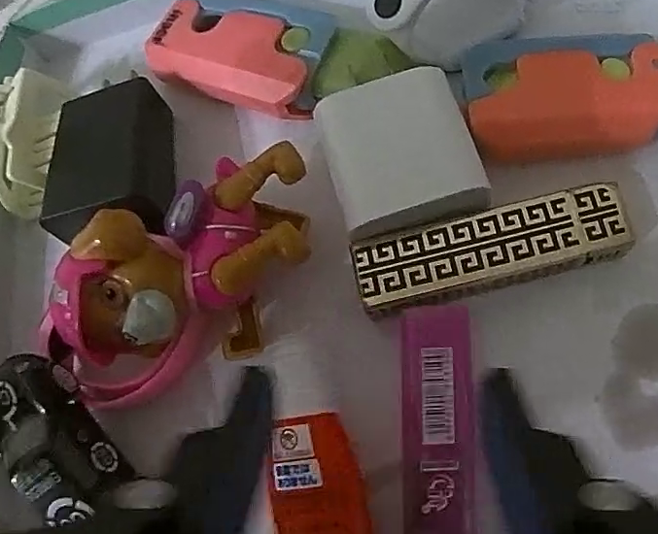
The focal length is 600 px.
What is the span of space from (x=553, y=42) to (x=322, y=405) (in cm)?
13.3

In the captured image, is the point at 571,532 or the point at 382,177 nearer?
the point at 571,532

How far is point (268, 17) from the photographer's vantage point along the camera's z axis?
0.646 ft

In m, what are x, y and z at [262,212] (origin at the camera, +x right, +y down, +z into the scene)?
(-0.020, -0.016, 0.176)

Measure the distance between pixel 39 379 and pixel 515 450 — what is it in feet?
0.45

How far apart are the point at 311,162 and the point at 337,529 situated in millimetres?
116

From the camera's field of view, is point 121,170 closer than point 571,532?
No

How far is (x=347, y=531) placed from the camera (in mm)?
144

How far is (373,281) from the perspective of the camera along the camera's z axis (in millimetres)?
164

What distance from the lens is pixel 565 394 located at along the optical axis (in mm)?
158

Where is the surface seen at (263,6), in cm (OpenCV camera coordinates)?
(-2.5, -9.4, 20.2)

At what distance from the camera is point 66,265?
6.10 inches

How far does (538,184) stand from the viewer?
0.18 metres

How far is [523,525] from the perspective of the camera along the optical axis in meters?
0.08

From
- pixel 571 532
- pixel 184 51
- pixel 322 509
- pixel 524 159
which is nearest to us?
pixel 571 532

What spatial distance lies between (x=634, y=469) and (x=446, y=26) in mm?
145

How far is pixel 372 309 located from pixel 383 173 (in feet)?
0.12

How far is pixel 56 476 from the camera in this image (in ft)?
0.49

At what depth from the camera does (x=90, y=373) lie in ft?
0.61

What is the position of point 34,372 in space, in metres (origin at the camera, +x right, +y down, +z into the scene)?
(-0.088, 0.032, 0.162)

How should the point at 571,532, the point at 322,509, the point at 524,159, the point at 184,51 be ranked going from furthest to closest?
the point at 184,51 > the point at 524,159 > the point at 322,509 > the point at 571,532

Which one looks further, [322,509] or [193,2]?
[193,2]

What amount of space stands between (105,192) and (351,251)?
7.9 centimetres
